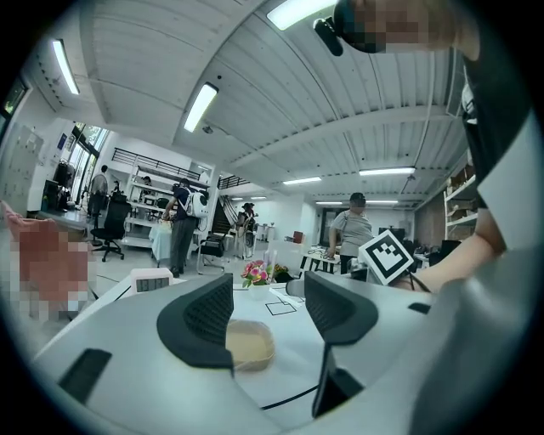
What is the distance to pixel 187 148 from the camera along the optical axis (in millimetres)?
2744

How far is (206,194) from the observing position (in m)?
2.95

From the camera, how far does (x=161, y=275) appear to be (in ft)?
1.01

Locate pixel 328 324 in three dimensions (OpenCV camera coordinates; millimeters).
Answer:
(35, 66, 60)

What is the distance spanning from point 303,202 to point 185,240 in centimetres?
377.7

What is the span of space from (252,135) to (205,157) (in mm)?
1598

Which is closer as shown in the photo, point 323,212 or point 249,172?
point 249,172

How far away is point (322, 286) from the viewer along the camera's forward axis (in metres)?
0.07

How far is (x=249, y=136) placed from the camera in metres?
2.38

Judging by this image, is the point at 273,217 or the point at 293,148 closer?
the point at 293,148

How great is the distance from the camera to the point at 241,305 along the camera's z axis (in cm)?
37.0

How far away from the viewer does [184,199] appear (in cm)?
161.8

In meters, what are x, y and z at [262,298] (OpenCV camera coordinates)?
(-0.033, 0.308, 0.424)

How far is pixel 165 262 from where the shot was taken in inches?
65.34

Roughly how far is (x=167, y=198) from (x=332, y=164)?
13.304 ft

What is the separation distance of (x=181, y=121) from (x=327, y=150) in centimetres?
300.1

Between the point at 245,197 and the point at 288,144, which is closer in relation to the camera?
the point at 288,144

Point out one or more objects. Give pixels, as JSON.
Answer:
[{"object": "bowl", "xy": [251, 345]}]
